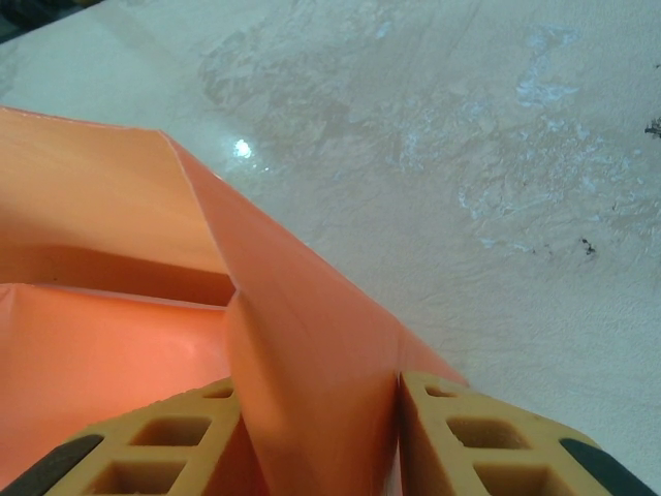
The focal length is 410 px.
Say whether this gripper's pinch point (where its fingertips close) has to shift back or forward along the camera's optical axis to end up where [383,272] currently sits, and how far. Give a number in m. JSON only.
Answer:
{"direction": "forward", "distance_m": 0.154}

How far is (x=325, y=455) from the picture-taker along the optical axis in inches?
2.76

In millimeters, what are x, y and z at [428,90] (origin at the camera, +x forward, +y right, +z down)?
(270, 67, -103)

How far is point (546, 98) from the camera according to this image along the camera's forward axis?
0.236 metres

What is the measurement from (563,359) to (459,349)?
49 mm

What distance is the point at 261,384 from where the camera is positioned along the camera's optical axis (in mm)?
65

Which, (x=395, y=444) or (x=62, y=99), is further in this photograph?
(x=62, y=99)

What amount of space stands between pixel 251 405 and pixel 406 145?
229mm

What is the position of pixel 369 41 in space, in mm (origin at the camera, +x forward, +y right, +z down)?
(302, 31, -152)

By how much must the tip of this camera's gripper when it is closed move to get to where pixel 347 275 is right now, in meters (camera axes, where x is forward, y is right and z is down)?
(0.163, 0.012, -0.015)

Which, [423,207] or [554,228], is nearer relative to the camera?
[554,228]

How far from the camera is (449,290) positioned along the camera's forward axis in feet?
0.751

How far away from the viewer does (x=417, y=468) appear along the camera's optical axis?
0.073m

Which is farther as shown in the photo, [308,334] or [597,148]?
[597,148]

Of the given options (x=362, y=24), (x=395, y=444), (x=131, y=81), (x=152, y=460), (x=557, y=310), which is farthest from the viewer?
(x=131, y=81)

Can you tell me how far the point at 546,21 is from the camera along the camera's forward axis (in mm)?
249

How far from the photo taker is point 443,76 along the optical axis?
10.56 inches

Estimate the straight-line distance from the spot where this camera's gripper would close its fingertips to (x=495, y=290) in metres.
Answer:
0.154

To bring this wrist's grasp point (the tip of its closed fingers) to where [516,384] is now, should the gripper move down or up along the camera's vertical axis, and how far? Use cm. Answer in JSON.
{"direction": "down", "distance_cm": 3.6}

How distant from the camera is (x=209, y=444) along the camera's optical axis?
62 millimetres

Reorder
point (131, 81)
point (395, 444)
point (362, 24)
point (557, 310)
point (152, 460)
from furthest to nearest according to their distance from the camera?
point (131, 81) → point (362, 24) → point (557, 310) → point (395, 444) → point (152, 460)

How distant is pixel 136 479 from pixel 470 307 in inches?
7.60

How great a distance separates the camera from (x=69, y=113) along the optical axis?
0.452 metres

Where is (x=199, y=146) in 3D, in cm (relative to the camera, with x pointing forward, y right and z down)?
(34.8, -11.0, -8.5)

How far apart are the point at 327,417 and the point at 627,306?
0.187m

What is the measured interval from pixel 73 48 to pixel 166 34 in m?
0.164

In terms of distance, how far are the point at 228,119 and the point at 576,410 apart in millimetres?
312
